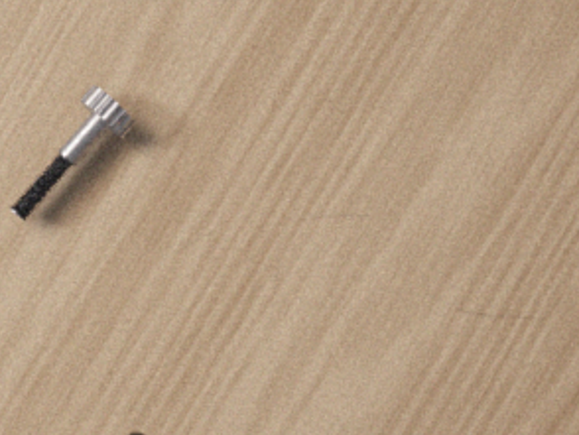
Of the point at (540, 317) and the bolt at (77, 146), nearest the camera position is the bolt at (77, 146).
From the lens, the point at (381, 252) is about 0.24 metres away.
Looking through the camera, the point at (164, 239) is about 0.23 metres away.
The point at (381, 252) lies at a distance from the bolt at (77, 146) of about 0.09 metres.
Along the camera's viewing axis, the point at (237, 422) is 0.23 metres out.
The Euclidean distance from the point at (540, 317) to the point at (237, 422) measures 0.09 metres.
